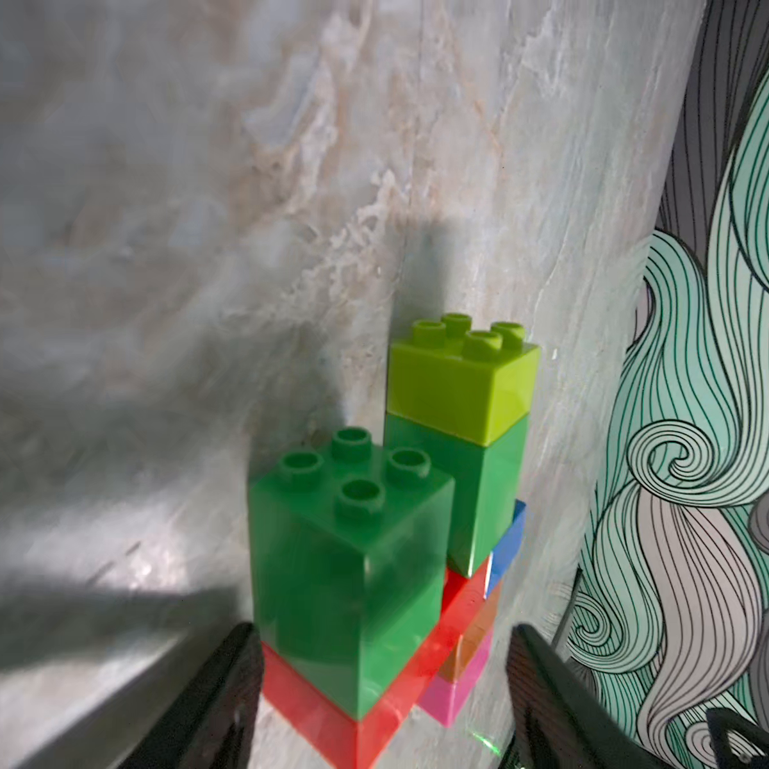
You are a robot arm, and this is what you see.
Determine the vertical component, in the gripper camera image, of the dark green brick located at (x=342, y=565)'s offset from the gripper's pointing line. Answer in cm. Up: 2.7 cm
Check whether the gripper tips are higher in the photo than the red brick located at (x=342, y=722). Yes
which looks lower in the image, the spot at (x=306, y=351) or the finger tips The finger tips
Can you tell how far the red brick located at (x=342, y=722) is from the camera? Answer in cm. 8.9 cm
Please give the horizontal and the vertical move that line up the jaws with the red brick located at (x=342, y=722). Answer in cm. Left: 0.9 cm / down: 0.9 cm
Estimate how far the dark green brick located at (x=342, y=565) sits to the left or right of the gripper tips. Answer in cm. Left: 0.8 cm
